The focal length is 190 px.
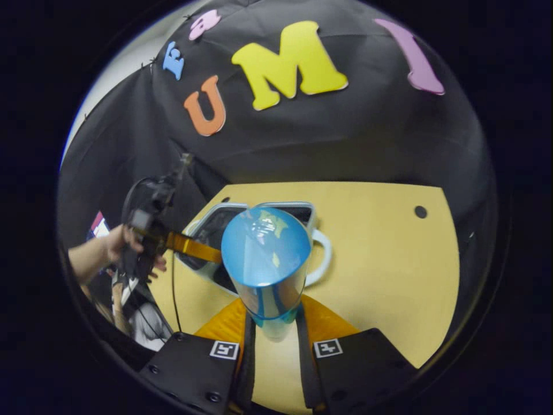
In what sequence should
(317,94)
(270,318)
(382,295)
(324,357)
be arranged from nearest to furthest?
(324,357) < (270,318) < (382,295) < (317,94)

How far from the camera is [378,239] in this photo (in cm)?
45.6

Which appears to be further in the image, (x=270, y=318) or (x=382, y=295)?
(x=382, y=295)

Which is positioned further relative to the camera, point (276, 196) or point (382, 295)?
point (276, 196)

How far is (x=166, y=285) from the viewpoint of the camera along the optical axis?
2.007 ft

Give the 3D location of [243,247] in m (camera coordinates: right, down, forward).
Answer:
(-0.012, 0.017, 0.071)

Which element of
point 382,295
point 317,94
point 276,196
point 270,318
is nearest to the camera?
point 270,318

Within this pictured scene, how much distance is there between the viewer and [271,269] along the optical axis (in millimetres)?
64

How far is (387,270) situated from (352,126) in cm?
52.7

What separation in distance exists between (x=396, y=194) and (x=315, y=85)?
0.507 m

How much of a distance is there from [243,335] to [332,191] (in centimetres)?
69.1

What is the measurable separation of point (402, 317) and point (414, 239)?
0.237m

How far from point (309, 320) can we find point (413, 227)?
0.492 metres

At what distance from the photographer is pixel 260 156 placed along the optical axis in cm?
80.2

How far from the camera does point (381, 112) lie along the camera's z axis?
19.10 inches

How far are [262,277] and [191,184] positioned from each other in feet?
3.099

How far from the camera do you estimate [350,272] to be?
0.410 metres

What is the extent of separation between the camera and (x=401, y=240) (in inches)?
16.49

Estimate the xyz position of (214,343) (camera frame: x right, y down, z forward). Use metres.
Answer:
(-0.032, 0.078, 0.069)

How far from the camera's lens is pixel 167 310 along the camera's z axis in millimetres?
496

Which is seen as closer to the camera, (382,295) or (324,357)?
(324,357)

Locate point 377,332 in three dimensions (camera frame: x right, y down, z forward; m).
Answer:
(0.058, 0.077, 0.072)

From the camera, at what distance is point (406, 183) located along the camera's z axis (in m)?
0.608
